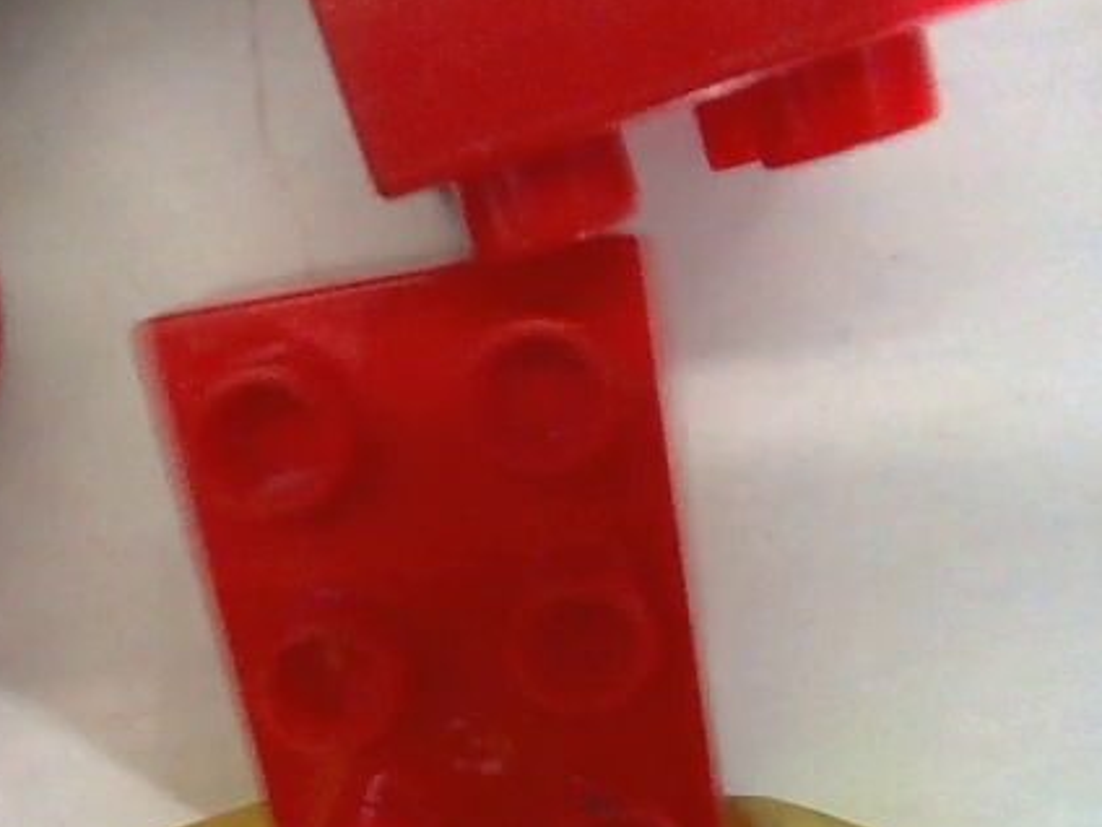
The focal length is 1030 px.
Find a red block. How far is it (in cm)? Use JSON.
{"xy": [422, 456], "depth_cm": 6.5}
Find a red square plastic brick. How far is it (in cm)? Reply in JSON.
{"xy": [508, 9], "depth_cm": 4.5}
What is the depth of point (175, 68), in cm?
7.5
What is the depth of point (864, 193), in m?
0.077
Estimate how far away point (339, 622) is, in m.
0.068
